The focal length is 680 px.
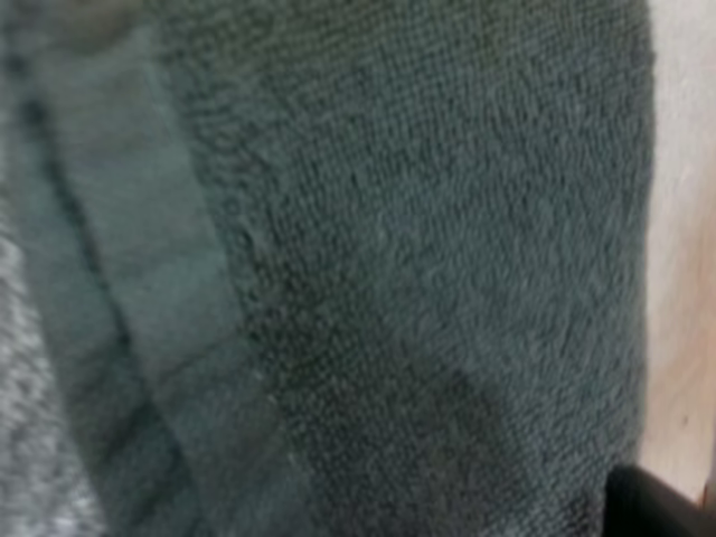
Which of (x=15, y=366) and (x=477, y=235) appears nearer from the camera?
(x=15, y=366)

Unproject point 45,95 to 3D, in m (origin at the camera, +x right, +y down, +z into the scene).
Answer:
(-0.039, -0.022, 0.081)

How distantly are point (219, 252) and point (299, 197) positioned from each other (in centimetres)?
1.6

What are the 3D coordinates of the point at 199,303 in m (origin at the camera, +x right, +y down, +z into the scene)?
(-0.025, 0.003, 0.100)

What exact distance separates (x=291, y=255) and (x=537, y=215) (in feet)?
0.510

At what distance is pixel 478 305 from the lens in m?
0.218

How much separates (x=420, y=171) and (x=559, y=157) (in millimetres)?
82

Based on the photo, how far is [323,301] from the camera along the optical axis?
119 millimetres

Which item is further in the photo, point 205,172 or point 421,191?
point 421,191

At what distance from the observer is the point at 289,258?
10.5 cm

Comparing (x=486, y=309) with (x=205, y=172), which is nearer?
(x=205, y=172)

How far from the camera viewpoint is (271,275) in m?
0.103

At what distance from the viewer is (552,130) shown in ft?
0.794

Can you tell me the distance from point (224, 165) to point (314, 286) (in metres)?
0.031

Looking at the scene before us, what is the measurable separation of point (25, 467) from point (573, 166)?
0.217 m

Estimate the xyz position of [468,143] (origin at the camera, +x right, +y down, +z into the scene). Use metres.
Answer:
(0.028, -0.041, 0.205)

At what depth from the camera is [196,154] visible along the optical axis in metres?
0.094

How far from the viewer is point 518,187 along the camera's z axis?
0.231 m

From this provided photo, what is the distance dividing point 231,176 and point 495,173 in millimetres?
139

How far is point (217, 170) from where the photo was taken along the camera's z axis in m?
0.093

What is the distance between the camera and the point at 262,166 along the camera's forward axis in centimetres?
9.9
